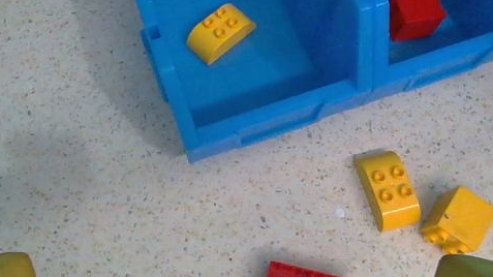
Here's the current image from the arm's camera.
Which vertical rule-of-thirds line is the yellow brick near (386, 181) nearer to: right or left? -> right
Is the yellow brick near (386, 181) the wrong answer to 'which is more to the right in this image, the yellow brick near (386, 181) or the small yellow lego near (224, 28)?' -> no
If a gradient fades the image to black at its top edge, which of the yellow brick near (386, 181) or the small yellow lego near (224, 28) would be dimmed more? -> the small yellow lego
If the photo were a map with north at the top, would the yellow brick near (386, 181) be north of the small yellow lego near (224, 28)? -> no
